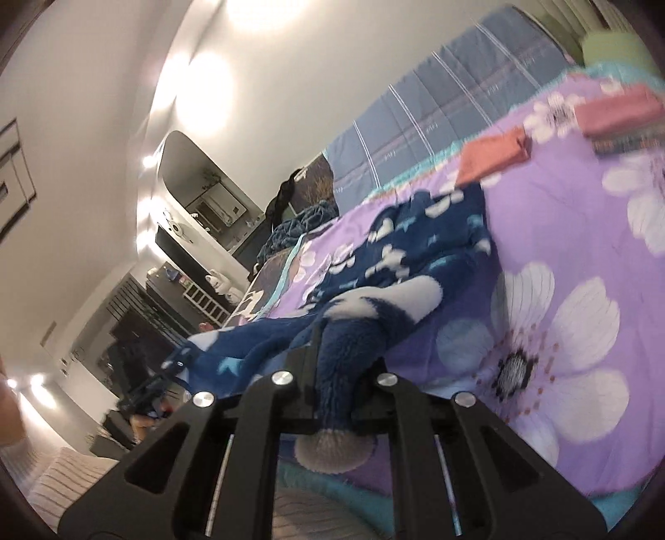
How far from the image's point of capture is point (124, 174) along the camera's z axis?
2229 millimetres

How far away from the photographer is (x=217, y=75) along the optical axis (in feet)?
4.992

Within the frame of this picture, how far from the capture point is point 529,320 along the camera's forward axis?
20.8cm

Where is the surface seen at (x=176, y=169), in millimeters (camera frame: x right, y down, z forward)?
(-2396, -1437, 3196)

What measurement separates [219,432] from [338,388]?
4.3cm

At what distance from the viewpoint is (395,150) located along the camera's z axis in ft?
3.749

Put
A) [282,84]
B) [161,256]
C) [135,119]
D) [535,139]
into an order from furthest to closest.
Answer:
[161,256] → [135,119] → [282,84] → [535,139]

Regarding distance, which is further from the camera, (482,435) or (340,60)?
(340,60)

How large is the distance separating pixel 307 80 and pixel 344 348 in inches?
69.33

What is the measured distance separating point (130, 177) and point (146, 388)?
340.9cm

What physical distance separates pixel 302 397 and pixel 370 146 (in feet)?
4.477

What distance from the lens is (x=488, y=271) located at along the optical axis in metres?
0.282

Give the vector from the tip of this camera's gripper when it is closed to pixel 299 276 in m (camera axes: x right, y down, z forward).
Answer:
(-0.141, 0.020, 0.948)

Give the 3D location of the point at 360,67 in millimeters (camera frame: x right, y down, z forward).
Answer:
(158, -1147, 1164)

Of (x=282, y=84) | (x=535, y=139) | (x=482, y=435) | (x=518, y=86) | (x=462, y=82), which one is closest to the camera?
(x=482, y=435)

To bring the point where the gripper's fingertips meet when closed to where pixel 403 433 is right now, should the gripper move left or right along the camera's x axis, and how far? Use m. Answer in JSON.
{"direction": "right", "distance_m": 0.018}

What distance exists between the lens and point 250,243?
11.654 feet

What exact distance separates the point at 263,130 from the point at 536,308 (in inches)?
79.85

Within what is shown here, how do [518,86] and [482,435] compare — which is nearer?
[482,435]

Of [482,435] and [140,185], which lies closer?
[482,435]

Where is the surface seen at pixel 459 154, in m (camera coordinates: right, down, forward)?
(0.500, -0.432, 0.857)

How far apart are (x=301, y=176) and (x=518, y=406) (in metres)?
1.738

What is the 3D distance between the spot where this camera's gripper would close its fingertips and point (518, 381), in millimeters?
195

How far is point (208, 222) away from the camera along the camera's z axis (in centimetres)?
409.9

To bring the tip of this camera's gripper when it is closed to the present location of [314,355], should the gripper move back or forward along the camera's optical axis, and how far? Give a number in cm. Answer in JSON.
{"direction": "back", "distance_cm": 3.7}

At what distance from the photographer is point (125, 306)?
13.345 feet

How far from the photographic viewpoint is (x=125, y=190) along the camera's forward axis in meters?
2.477
